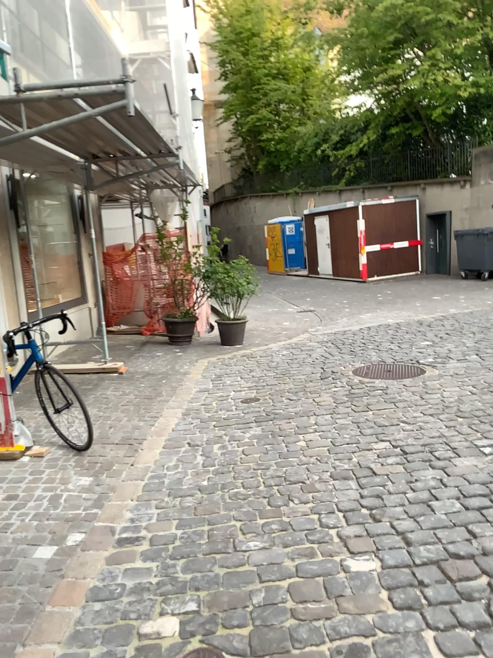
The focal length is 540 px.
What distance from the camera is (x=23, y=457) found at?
3.72 metres

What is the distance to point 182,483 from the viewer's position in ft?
10.8

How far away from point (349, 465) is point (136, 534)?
136 centimetres

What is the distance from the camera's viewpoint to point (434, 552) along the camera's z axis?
7.95ft

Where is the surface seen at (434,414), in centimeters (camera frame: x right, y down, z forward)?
(143, 66, 417)

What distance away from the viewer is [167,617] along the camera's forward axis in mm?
2152

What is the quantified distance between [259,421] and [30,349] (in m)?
1.79

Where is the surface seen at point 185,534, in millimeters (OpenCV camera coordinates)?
(-314, 1040, 2732)

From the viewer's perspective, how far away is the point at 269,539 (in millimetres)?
2631

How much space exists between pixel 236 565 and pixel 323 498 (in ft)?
2.37

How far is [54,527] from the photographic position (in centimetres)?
285

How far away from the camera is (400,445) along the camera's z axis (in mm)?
3629

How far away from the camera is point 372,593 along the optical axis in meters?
2.19

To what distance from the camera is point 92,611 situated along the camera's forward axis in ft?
7.24

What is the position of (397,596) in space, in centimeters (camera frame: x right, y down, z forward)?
(60, 107, 216)

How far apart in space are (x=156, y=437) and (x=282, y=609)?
7.00ft
